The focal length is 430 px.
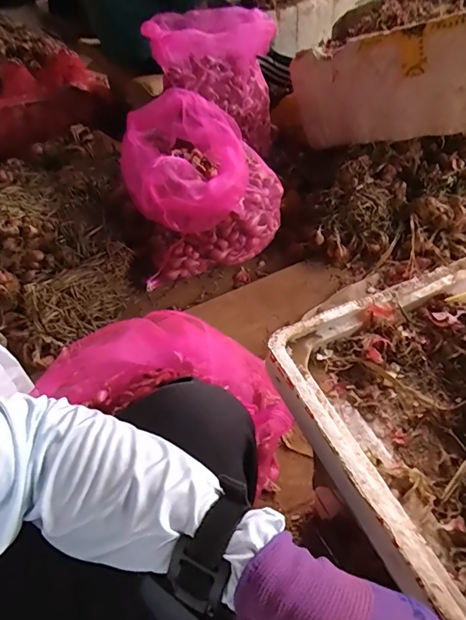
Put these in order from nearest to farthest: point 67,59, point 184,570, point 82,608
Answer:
point 184,570 < point 82,608 < point 67,59

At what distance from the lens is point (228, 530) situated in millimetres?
256

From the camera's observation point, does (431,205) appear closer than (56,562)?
No

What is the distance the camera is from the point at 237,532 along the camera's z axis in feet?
0.831

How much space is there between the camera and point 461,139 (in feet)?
4.092

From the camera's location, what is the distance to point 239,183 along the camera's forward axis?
0.930 metres

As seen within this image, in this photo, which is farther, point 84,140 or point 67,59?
point 67,59

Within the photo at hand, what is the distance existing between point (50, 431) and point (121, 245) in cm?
84.1

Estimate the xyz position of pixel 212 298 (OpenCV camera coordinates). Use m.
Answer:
(-0.051, -0.027, 1.047)

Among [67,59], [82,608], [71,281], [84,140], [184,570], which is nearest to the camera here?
[184,570]

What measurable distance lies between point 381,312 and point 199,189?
1.972 feet

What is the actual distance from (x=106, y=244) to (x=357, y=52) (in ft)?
2.662

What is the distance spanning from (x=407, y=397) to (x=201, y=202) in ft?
2.084

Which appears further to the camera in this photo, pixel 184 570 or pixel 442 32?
pixel 442 32

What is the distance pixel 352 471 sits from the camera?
0.357 metres

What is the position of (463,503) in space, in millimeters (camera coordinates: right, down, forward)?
(200, 168, 374)

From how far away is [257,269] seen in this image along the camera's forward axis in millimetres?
1113

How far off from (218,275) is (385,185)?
0.515m

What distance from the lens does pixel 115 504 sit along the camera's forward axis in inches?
10.69

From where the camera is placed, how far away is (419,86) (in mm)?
1118

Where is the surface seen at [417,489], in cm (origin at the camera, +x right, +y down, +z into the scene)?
(15.9, 15.6, 37.3)

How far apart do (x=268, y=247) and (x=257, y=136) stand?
35.7 cm

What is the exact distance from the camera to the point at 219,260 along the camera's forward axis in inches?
42.35
